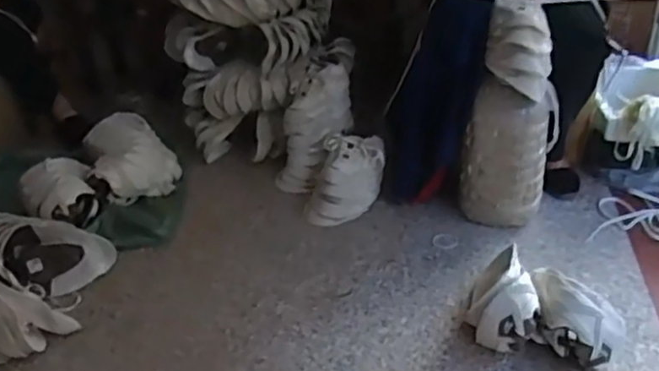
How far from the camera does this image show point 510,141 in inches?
54.59

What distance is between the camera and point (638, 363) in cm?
111.5

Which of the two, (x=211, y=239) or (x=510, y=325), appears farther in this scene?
(x=211, y=239)

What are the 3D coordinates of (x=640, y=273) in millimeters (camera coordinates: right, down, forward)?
(635, 179, 1334)

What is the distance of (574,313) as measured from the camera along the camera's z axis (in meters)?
1.068

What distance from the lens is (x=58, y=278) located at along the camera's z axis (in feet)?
4.309

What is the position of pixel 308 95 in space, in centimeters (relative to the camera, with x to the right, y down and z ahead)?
(-5.5, -23.3, 167.1)

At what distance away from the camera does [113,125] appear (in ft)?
5.792

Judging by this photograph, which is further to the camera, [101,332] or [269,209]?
[269,209]

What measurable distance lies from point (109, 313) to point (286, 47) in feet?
2.771

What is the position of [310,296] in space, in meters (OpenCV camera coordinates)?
(-0.037, 0.220, 1.284)

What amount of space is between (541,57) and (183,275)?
86.9cm

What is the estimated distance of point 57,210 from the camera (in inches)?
56.62

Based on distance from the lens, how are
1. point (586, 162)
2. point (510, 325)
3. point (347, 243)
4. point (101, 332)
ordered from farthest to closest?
1. point (586, 162)
2. point (347, 243)
3. point (101, 332)
4. point (510, 325)

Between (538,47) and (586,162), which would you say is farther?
(586,162)

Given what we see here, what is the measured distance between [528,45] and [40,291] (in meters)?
1.103

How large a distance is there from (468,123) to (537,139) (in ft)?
0.493

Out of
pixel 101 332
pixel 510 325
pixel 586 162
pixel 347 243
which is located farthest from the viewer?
pixel 586 162

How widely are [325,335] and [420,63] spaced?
2.509 feet

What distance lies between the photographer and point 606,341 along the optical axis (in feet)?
3.458

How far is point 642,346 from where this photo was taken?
1.153 meters

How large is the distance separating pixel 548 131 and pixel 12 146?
1.453 meters

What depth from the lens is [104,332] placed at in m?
1.221
